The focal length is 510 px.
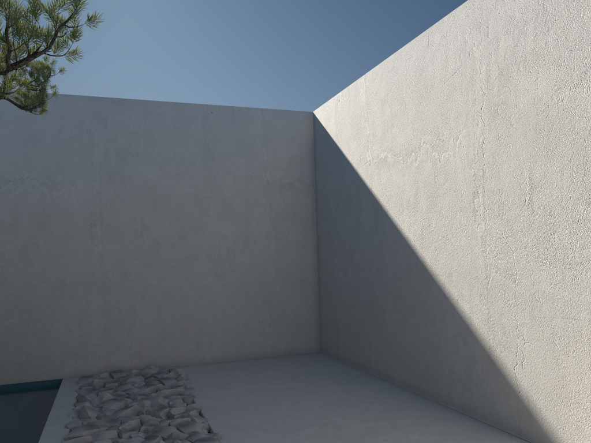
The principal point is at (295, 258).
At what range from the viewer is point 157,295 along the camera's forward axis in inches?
206

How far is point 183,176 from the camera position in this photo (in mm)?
5337

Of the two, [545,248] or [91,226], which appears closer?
[545,248]

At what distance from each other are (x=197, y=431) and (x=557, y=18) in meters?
3.17

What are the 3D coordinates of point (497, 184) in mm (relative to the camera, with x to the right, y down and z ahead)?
(1241, -456, 3132)

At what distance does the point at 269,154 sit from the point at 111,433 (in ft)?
11.2

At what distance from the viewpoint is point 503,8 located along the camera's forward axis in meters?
3.04

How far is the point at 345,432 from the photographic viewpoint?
320 cm

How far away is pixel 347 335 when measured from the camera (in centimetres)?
518

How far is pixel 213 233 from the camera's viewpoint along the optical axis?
17.9 feet

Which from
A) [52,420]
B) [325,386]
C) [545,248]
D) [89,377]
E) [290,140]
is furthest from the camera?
[290,140]

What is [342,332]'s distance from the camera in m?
5.29

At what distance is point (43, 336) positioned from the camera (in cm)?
488

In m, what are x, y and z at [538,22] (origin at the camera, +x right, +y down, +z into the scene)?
(1.33, -1.30, 2.80)

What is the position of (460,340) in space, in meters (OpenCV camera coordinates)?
(1.14, 0.56, 3.51)

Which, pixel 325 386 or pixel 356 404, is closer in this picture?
pixel 356 404

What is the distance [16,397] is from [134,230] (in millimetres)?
1845

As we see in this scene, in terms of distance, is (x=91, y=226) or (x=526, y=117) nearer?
(x=526, y=117)

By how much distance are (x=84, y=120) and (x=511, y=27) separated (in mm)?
3900

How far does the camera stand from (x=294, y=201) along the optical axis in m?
5.76

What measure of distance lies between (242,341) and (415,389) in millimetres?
2143

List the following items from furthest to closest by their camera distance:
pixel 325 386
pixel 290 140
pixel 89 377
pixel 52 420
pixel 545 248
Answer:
pixel 290 140 > pixel 89 377 > pixel 325 386 > pixel 52 420 > pixel 545 248

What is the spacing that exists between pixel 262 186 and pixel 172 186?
3.22 feet
